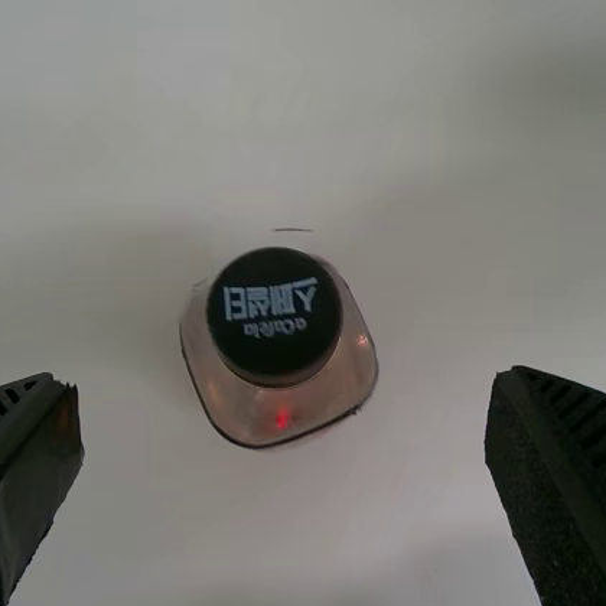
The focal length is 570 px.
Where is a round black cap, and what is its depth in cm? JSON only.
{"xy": [274, 302], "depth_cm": 15.8}
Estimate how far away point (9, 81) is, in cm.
35.4
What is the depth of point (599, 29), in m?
0.388
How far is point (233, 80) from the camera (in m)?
0.363
